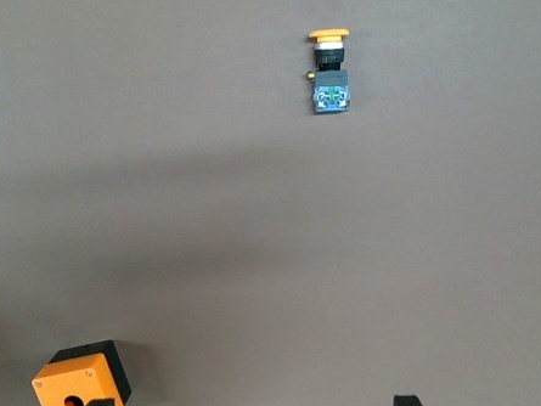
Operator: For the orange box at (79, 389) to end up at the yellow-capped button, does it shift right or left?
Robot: Right.
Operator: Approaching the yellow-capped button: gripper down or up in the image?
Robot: Up.
